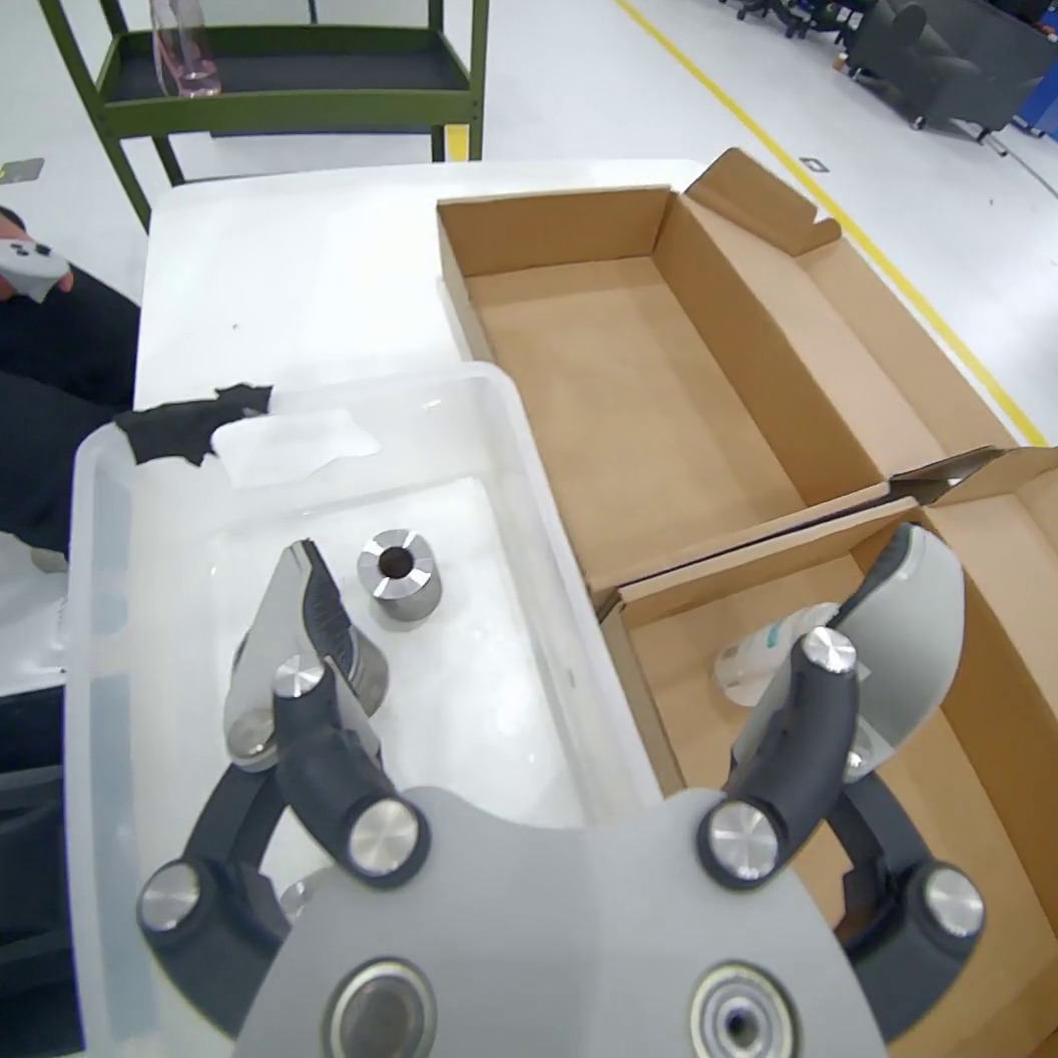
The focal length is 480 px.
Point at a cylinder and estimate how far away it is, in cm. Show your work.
Position in the image: (399, 579)
Endpoints: (367, 592), (435, 558)
Size in the image = √((435 - 367)² + (592 - 558)²) = 76 px
Actual size ≈ 3.6 cm
Depth = focal length × actual size / size in the image = 480 × 3.6 / 76 = 22.7 cm
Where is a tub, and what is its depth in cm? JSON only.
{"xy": [550, 521], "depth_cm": 21.7}
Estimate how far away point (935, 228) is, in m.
1.910
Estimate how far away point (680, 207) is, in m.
0.413
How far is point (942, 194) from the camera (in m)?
2.097
